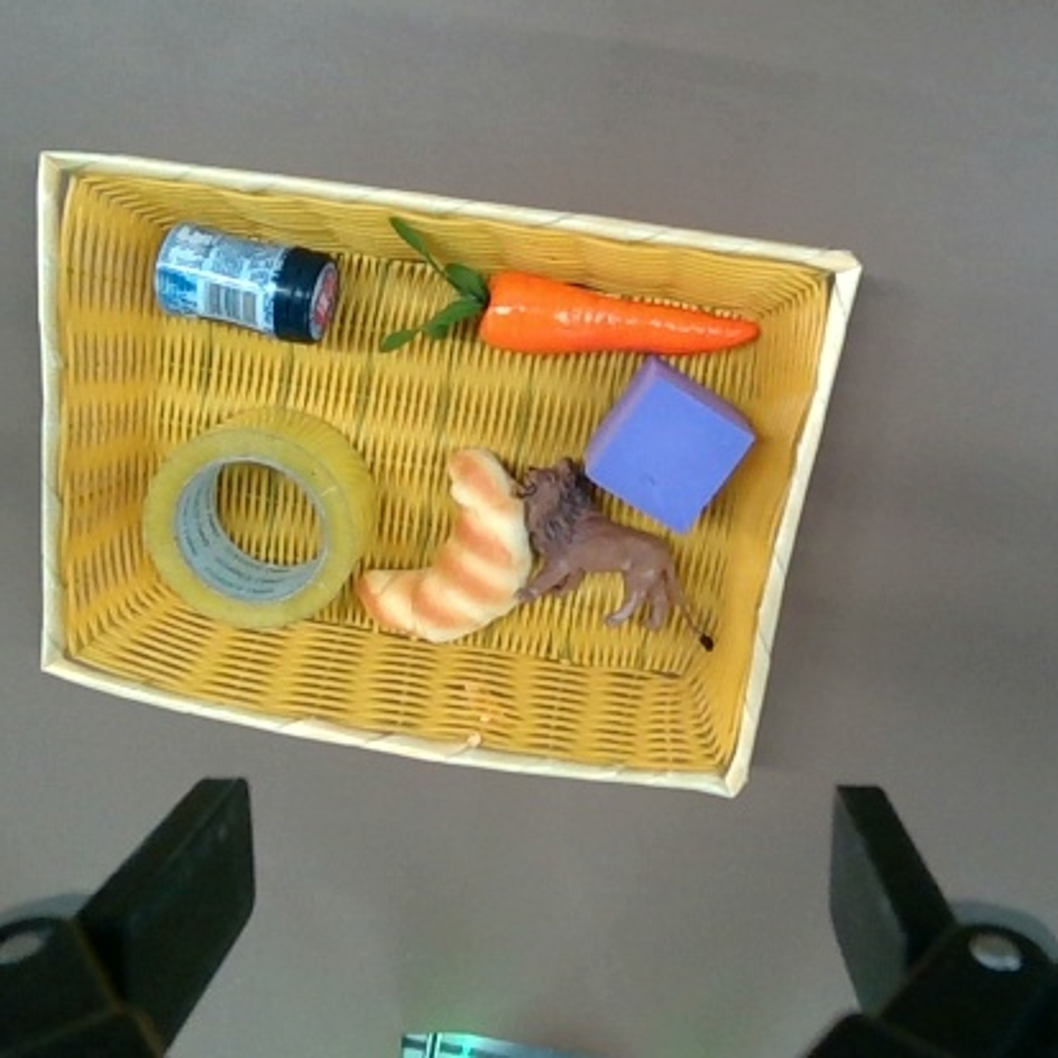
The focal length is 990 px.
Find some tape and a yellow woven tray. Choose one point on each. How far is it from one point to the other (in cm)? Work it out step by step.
Tape: pixel (249, 591), depth ≈ 53.5 cm
Yellow woven tray: pixel (563, 693), depth ≈ 56.1 cm
Difference across the image ≈ 18.0 cm
Depth difference = 56.1 - 53.5 = 2.6 cm
Straight-line distance = sqrt(difference across the image^2 + depth difference^2) = sqrt(18.0^2 + 2.6^2) = 18.2 cm
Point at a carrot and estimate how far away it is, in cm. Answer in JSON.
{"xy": [535, 315], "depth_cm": 49.9}
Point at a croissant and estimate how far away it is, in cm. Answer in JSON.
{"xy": [448, 599], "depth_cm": 53.9}
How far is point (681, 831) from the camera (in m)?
0.609
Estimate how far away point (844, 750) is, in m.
0.591
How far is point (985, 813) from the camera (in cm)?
59.7
